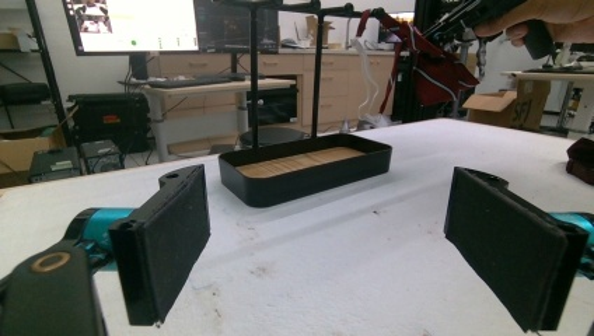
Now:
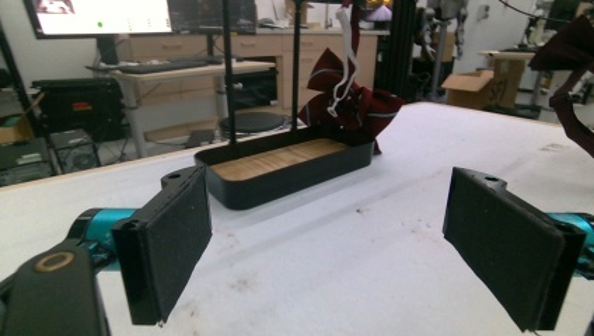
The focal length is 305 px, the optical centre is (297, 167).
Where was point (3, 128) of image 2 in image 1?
[40, 137]
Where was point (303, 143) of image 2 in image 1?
[322, 150]
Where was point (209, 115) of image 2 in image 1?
[230, 130]
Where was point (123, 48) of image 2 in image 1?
[153, 65]
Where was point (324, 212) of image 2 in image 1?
[341, 212]
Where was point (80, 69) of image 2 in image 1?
[112, 84]
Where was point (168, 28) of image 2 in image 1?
[196, 47]
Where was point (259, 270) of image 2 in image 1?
[278, 260]
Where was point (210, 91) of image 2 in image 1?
[232, 107]
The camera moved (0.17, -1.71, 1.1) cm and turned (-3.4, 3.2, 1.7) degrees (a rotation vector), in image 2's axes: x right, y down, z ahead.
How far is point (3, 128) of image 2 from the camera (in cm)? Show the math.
In image 1: (40, 137)
Lens distortion: small
Corrected for the turn = (40, 137) rotated by (3.4, -3.2, -1.7) degrees = (6, 125)
Disparity in x = 6 - 3 = 3 px, too small to triangulate
Depth by eye: about 177.9 cm
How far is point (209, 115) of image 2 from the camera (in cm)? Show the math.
In image 1: (230, 130)
Lens distortion: small
Corrected for the turn = (230, 130) rotated by (3.4, -3.2, -1.7) degrees = (210, 113)
Disparity in y = 113 - 115 = -2 px, too small to triangulate
Depth by eye: about 201.9 cm
